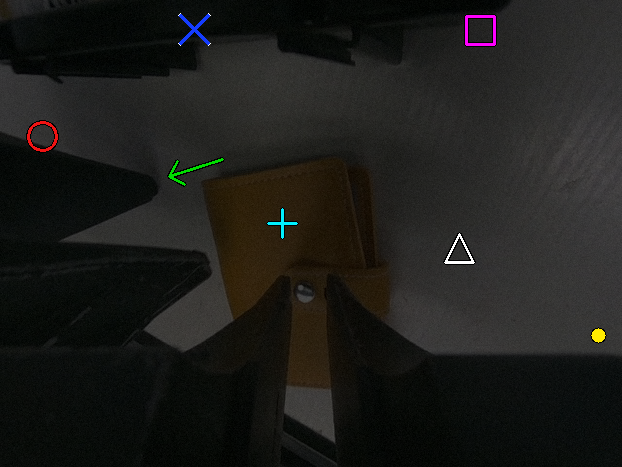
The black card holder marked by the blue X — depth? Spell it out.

three inches

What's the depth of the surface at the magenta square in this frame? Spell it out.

five inches

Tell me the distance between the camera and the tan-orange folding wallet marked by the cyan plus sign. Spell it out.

seven inches

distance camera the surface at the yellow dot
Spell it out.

six inches

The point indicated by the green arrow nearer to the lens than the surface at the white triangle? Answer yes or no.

no

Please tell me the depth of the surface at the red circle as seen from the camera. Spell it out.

nine inches

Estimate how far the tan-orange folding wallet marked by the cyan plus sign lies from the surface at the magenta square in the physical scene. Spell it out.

four inches

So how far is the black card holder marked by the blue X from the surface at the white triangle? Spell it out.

five inches

